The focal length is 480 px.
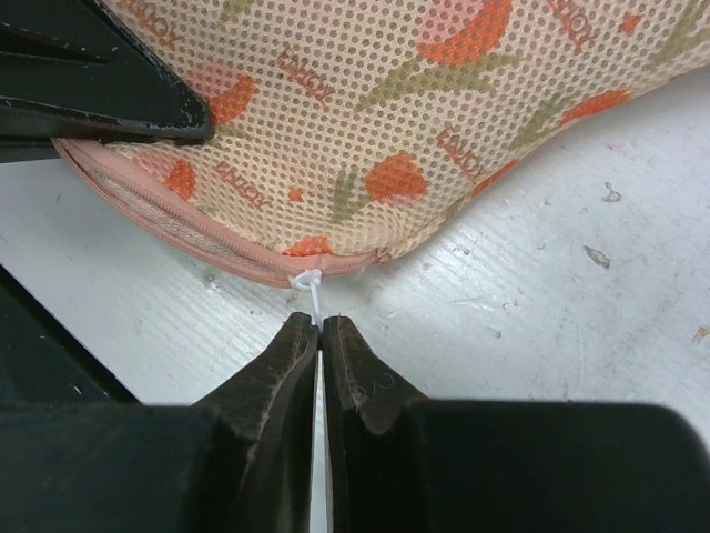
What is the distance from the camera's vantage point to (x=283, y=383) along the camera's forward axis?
0.089 metres

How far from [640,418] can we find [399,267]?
15.5 cm

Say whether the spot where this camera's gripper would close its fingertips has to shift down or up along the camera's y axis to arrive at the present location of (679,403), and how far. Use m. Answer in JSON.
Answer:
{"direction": "down", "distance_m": 0.029}

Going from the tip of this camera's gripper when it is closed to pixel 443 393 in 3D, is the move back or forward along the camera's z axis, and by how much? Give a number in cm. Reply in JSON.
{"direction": "forward", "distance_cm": 3.1}

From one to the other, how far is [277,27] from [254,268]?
80mm

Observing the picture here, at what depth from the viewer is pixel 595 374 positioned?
0.174 meters

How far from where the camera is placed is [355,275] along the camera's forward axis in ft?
0.625

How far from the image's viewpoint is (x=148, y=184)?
6.24 inches

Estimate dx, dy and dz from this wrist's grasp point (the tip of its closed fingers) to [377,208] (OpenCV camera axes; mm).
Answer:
(19, -38, 19)

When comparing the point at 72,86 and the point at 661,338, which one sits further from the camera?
the point at 661,338

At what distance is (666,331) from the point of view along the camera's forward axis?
6.81 inches

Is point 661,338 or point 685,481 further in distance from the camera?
point 661,338

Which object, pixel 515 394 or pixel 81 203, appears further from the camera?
pixel 81 203

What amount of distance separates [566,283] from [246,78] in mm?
136

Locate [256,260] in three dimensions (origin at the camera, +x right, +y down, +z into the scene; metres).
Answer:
(-0.034, -0.002, 0.164)

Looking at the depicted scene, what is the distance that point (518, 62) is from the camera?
14.8 centimetres

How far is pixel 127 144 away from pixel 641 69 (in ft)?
0.546

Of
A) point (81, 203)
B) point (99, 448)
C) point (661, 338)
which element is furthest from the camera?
point (81, 203)

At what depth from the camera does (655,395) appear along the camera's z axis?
0.171 m

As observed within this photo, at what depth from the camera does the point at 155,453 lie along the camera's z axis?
0.107 feet

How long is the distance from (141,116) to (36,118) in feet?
0.102

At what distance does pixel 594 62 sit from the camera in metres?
0.148

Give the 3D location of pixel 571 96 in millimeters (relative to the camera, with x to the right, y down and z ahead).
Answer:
(68, -54, 154)

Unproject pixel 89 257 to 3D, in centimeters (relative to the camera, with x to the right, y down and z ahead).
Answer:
(-11.9, -0.4, 20.9)

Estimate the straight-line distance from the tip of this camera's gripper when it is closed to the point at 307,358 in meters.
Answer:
0.041

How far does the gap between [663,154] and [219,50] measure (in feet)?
0.537

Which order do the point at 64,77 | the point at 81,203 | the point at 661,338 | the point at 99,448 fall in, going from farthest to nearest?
the point at 81,203 > the point at 661,338 > the point at 64,77 > the point at 99,448
